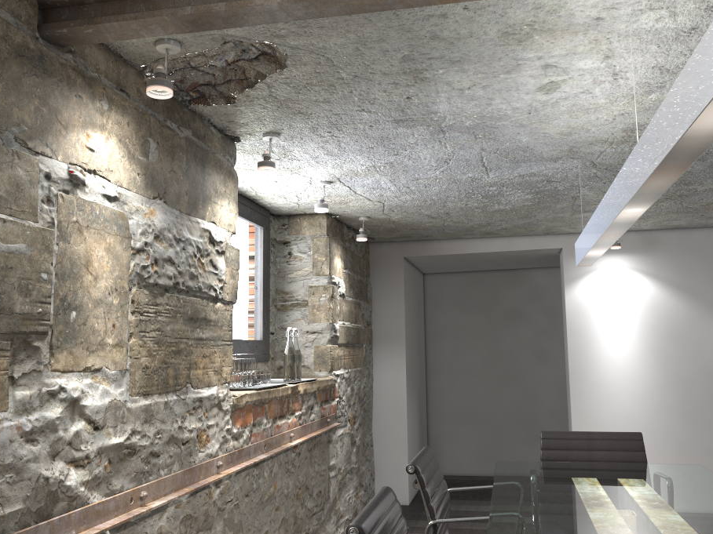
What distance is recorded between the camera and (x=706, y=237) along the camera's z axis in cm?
536

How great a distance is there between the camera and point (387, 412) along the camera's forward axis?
573cm

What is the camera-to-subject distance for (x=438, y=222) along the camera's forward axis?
16.5ft

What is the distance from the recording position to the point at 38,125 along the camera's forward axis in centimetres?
174

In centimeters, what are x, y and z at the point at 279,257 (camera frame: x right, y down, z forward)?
(-51, -6, 464)

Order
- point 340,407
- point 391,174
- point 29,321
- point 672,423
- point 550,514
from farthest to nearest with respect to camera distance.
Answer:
1. point 672,423
2. point 340,407
3. point 391,174
4. point 550,514
5. point 29,321

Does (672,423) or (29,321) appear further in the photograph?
(672,423)

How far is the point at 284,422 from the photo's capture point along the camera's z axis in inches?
137

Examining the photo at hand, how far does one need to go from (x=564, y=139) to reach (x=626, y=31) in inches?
41.7

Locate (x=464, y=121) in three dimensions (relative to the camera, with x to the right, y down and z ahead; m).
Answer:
(0.43, -0.59, 2.78)

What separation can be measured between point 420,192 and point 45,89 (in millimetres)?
2559

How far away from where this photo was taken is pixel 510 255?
19.5ft

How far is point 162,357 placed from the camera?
232 centimetres

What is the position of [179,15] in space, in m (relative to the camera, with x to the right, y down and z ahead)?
(-0.43, -0.62, 1.69)

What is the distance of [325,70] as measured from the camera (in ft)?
7.42

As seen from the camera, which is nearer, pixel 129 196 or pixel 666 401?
pixel 129 196

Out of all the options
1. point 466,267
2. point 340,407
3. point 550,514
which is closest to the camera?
point 550,514

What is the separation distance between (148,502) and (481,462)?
205 inches

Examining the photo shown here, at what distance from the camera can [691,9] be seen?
6.12 feet

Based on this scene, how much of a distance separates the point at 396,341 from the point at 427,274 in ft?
5.03

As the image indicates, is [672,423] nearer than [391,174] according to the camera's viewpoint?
No

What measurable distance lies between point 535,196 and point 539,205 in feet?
0.96

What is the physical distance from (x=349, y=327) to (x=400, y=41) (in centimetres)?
311
